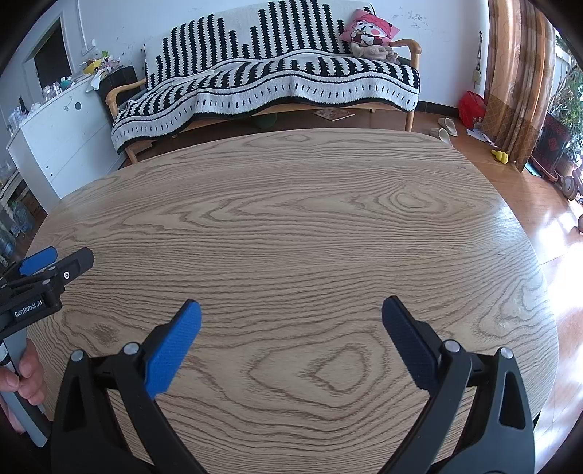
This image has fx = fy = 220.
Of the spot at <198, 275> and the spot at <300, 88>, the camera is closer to the spot at <198, 275>.
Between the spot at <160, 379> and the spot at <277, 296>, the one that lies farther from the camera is the spot at <277, 296>.
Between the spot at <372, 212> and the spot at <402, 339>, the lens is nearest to the spot at <402, 339>.
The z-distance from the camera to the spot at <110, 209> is 12.5 in.
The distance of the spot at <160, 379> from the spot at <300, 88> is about 40.0 in.
